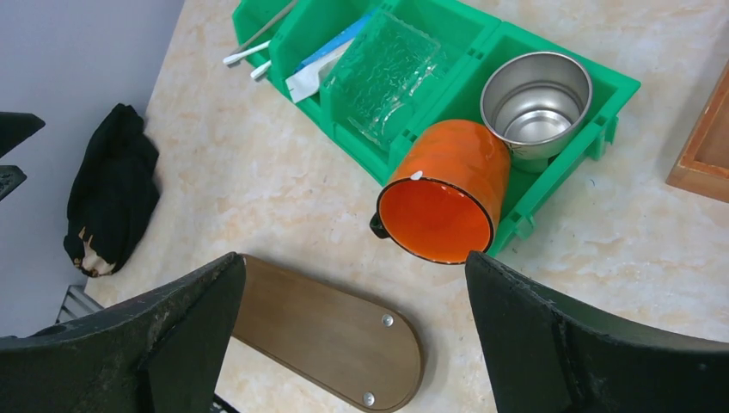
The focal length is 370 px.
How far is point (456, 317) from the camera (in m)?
0.355
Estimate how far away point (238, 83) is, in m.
0.611
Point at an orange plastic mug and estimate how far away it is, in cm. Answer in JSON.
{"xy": [441, 197], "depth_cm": 31.3}
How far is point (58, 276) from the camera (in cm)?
72.7
